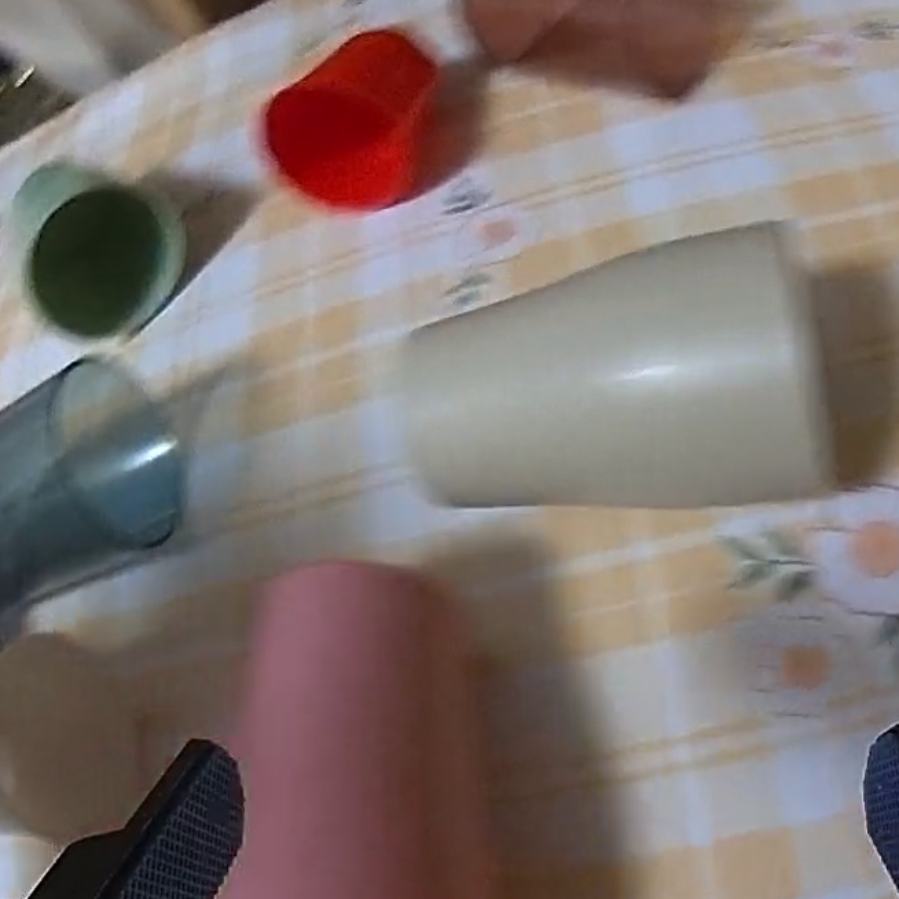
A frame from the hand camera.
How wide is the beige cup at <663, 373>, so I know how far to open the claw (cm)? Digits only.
6.1
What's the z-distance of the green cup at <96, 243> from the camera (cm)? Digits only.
34.5
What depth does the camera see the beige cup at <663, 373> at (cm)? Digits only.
18.9
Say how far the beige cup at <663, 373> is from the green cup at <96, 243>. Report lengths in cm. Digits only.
30.1
